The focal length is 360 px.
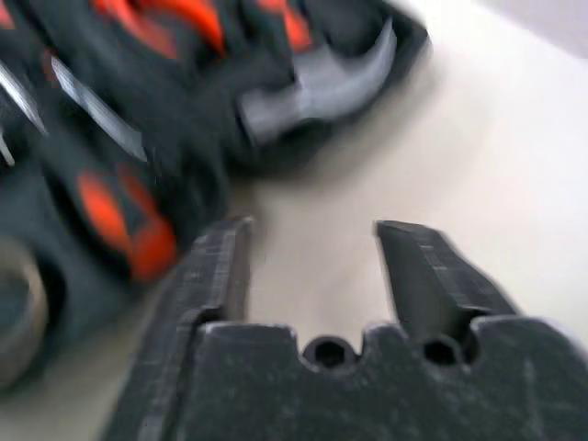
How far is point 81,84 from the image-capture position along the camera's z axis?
0.640 ft

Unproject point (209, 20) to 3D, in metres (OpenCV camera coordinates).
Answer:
(-0.048, -0.115, 0.211)

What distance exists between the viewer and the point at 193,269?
72mm

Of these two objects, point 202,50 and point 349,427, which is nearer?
point 349,427

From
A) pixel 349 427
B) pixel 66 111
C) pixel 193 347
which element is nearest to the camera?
pixel 349 427

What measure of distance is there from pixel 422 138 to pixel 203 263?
7.99 inches

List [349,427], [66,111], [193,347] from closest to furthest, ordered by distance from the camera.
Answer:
[349,427], [193,347], [66,111]

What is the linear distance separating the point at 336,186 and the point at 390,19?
0.109 m

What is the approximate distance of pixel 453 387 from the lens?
0.055m

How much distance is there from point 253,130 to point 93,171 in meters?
0.080

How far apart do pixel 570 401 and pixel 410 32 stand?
22.2cm

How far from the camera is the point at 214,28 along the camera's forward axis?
21.0 centimetres

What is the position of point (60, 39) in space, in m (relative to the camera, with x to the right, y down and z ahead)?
(-0.131, -0.102, 0.204)

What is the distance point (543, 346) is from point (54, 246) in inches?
6.97

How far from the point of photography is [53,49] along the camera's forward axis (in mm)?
205

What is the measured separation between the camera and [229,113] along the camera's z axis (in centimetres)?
19.0

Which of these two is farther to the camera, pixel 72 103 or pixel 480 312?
pixel 72 103

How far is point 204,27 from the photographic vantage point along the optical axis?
211mm

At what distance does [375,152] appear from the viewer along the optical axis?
227 mm

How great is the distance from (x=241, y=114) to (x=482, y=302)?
155 mm

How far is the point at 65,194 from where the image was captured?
6.55 inches

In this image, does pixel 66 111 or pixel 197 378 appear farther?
pixel 66 111

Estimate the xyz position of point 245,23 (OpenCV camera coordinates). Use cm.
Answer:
(-2.7, -11.7, 21.7)
